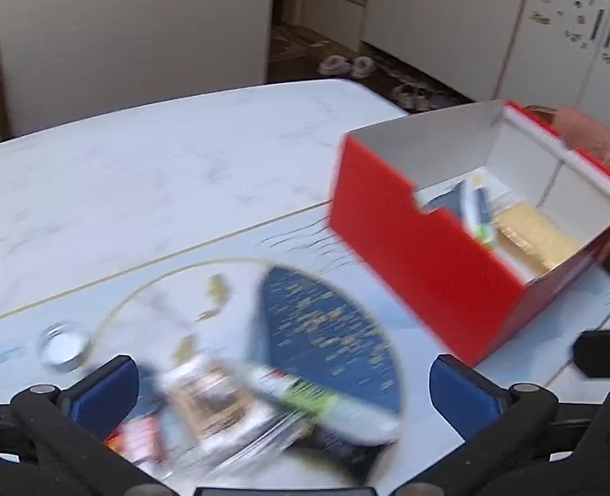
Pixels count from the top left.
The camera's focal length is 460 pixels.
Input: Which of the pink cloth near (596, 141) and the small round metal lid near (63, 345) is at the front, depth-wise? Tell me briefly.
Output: Closer: the small round metal lid
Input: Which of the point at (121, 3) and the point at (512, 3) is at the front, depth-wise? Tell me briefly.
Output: Closer: the point at (121, 3)
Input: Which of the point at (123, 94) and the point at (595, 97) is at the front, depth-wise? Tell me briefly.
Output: Closer: the point at (123, 94)
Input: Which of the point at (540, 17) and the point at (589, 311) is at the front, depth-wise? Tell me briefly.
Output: Closer: the point at (589, 311)
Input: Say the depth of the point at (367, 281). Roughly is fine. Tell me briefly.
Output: Around 17 in.
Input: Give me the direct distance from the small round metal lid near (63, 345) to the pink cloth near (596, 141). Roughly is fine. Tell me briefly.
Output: roughly 34 in
